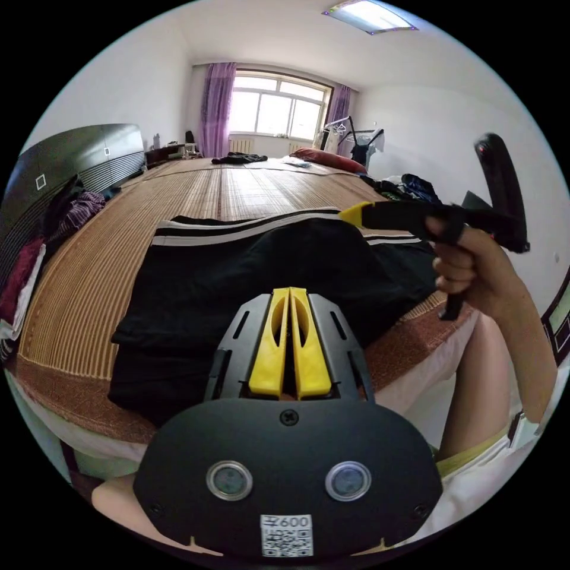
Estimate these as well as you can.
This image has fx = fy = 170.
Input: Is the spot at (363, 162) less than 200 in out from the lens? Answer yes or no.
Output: Yes.
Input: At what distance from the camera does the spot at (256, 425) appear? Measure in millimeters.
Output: 44 mm.
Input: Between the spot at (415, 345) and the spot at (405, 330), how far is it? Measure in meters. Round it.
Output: 0.04 m.
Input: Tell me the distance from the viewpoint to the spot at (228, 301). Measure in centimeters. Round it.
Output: 20 cm.
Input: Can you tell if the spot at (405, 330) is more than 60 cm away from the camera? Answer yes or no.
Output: No.
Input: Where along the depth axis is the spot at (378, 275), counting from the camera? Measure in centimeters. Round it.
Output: 32 cm.
